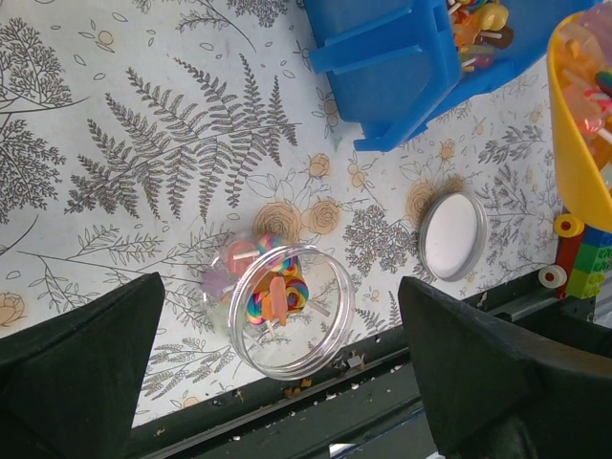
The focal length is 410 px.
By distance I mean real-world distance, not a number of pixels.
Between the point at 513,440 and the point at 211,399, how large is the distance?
0.910 ft

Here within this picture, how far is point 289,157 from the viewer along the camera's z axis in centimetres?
29.6

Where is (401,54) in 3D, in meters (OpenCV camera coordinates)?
(0.049, -0.092, 0.218)

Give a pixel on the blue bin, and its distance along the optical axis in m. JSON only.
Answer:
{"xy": [393, 76], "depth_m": 0.239}

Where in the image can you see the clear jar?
(286, 312)

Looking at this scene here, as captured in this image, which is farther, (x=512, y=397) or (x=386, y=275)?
(x=386, y=275)

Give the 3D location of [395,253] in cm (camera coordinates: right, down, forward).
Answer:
(7.8, 2.2, 36.7)

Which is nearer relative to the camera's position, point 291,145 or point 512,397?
point 512,397

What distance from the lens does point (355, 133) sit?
1.062 ft

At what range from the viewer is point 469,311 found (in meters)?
0.109

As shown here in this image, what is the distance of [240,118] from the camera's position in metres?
0.272

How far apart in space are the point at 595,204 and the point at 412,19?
0.126 m

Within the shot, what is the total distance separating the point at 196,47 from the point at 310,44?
0.274ft

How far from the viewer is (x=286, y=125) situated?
291 millimetres

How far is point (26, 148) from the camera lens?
0.210 metres

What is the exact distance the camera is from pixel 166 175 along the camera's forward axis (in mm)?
252

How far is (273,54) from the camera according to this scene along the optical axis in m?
0.277

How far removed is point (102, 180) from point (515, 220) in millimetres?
411

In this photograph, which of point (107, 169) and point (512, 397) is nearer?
point (512, 397)
